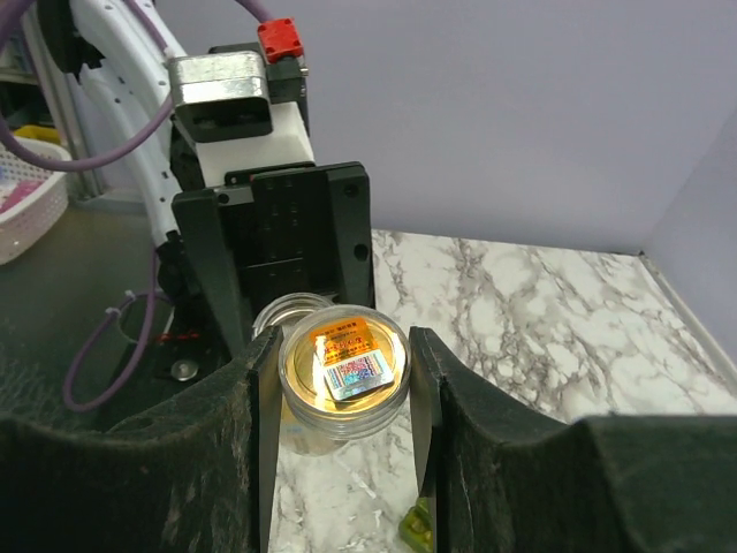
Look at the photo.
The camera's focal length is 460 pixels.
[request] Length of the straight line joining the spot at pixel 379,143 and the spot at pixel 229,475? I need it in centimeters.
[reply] 70.8 centimeters.
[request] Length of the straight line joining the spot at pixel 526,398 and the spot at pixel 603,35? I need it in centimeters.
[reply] 52.5 centimeters.
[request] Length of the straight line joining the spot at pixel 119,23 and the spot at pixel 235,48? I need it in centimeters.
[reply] 25.4 centimeters.
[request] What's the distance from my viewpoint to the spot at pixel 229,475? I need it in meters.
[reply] 0.084 meters.
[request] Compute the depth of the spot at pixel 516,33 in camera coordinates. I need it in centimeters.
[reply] 64.0 centimeters.
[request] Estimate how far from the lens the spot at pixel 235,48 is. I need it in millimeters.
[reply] 207 millimeters.
